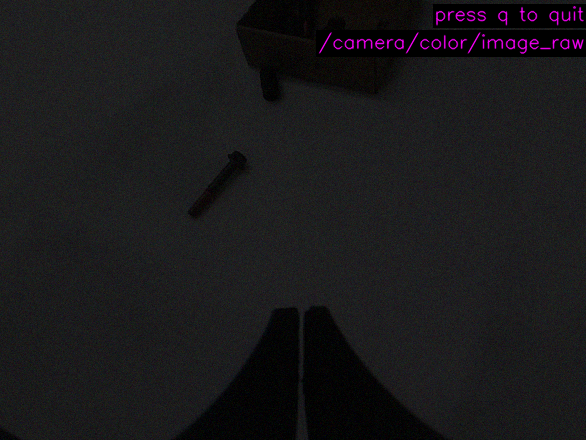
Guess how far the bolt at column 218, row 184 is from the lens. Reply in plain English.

Estimated at 412 millimeters.

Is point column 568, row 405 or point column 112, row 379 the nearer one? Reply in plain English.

Point column 568, row 405 is nearer the lens.

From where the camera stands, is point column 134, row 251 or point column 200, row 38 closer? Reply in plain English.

Point column 134, row 251 is the nearer one.

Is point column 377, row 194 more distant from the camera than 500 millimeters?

nope

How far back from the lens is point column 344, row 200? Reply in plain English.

Close to 391 millimeters.

